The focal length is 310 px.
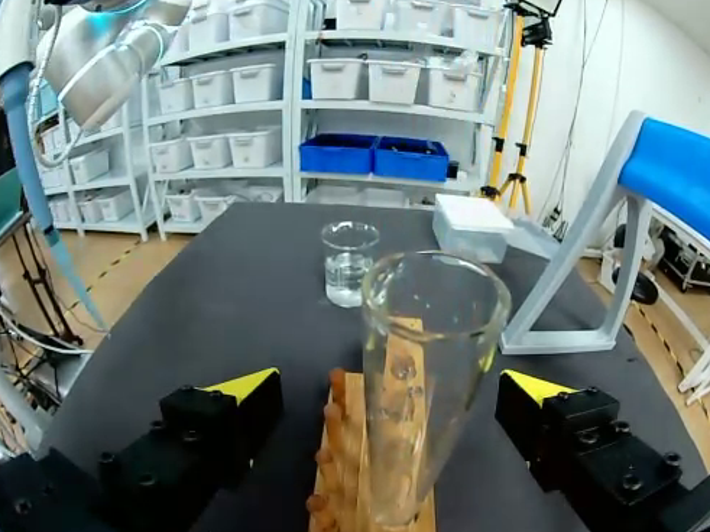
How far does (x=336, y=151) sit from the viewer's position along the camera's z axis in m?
1.595

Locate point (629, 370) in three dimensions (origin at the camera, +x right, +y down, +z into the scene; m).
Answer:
(0.319, 0.127, 0.234)

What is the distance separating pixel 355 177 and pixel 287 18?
1.230 m

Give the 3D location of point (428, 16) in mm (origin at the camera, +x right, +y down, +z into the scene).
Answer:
(346, -1352, 1205)

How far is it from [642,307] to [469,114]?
1869 millimetres

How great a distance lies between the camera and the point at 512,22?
1.058 meters

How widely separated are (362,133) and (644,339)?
243.1 centimetres

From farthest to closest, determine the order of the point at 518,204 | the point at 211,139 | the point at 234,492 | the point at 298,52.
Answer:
the point at 518,204 > the point at 211,139 > the point at 298,52 > the point at 234,492

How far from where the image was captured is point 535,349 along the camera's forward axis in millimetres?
277

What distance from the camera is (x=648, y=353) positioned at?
3.626 feet

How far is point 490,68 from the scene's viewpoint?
1533 millimetres

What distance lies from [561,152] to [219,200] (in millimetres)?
2569

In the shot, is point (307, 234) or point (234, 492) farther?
point (307, 234)

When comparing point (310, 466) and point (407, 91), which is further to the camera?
point (407, 91)

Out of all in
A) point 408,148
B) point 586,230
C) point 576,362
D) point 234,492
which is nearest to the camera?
point 234,492

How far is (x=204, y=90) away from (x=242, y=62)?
0.473 metres

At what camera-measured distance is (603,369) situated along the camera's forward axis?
246 mm

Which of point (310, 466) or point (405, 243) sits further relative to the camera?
point (405, 243)

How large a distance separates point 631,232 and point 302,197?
6.020ft

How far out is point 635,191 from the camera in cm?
15.6

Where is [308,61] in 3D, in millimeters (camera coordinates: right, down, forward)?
(-276, -1068, 1335)

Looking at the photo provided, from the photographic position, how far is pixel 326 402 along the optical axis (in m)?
0.245

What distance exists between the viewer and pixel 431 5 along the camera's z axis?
3.788 ft
